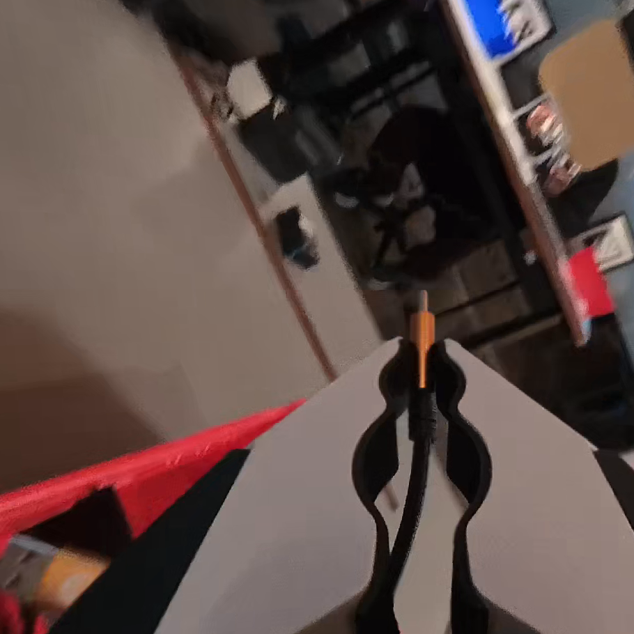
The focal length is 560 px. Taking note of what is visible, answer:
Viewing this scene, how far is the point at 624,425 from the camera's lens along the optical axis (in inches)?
143.99

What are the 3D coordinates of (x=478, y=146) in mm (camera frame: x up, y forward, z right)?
(497, 1720, 505)

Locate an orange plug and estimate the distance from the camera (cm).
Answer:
(421, 341), 13.3 cm

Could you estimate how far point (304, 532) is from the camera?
0.078m

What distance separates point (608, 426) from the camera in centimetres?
371.3

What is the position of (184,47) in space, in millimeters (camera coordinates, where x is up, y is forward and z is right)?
(265, 658, -123)

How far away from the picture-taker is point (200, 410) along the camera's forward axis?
0.447 m

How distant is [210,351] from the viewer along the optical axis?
486 millimetres

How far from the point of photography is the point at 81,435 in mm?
362

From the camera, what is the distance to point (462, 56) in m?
1.747

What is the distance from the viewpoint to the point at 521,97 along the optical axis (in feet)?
7.056
